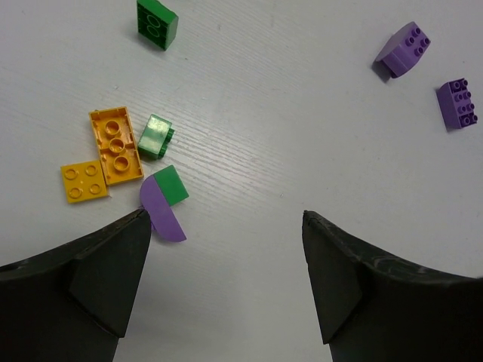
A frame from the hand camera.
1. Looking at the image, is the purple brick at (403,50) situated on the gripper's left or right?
Right.
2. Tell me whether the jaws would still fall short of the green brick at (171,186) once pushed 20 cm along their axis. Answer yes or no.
No.
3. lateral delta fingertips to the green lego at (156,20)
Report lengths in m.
Left 0.065 m.
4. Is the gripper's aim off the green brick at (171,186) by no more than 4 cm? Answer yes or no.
No.
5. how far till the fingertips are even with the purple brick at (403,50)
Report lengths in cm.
About 24.9 cm.
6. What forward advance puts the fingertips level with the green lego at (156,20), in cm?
About 19.0 cm.
